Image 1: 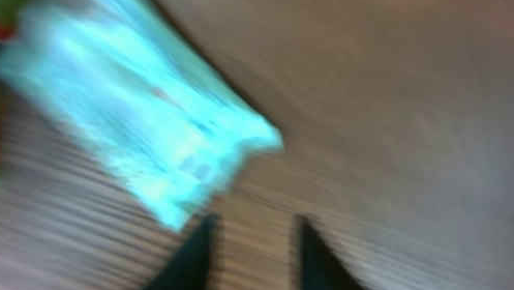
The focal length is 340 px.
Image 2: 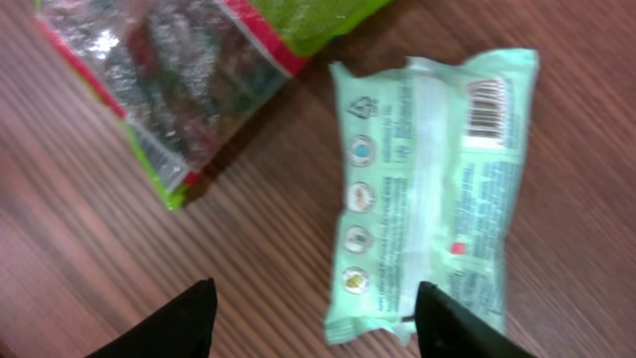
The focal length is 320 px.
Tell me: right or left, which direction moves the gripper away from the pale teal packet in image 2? Left.
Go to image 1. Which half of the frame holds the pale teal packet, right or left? Left.
